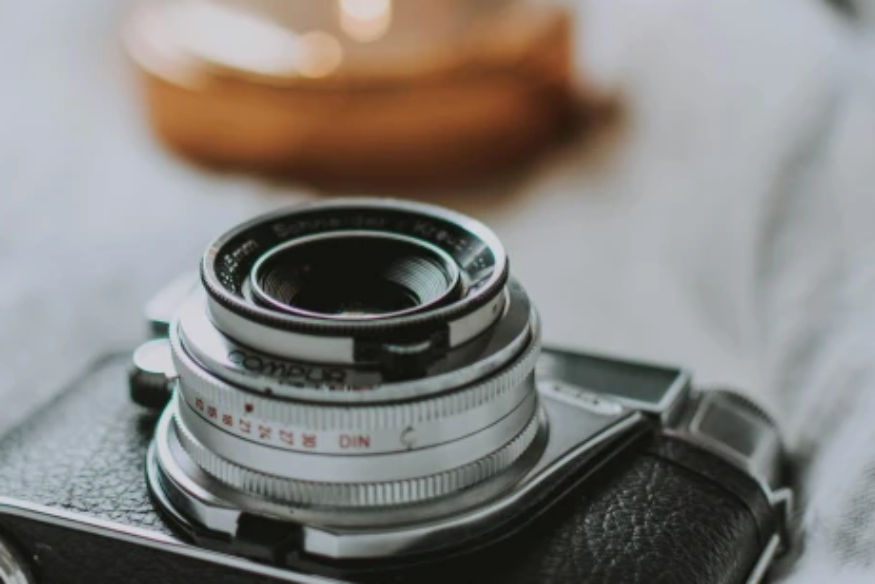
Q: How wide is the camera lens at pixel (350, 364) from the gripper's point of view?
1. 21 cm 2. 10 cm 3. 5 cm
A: 3
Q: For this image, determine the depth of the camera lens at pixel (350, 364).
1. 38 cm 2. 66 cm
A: 1
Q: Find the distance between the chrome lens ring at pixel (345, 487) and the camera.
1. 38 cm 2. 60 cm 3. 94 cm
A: 1
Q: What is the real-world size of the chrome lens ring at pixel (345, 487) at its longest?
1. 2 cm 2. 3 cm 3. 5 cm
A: 3
